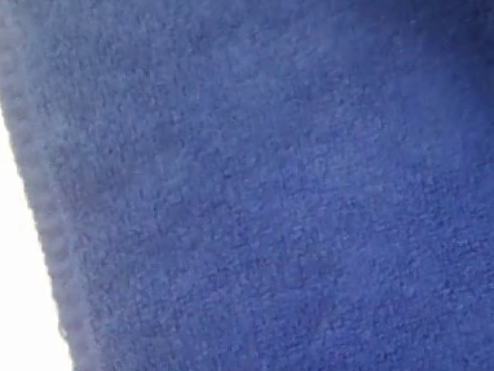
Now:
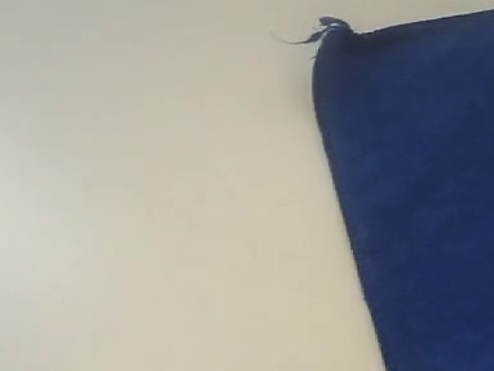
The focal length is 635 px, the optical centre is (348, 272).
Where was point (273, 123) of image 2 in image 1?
out of view
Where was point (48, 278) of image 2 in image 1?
out of view
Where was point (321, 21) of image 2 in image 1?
out of view
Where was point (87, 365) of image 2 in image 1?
out of view
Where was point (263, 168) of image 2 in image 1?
out of view
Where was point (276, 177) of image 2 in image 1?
out of view
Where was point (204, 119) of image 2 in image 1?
out of view
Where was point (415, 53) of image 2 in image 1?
out of view
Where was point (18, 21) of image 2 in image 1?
out of view
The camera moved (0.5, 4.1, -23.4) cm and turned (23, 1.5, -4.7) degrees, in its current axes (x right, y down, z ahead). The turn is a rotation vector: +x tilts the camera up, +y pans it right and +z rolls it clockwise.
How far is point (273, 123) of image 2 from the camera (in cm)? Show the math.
Match in image 1: out of view, so can't triangulate
Estimated depth ~ 39.2 cm
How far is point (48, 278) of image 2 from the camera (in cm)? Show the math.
Match in image 1: out of view, so can't triangulate
Estimated depth ~ 34.6 cm
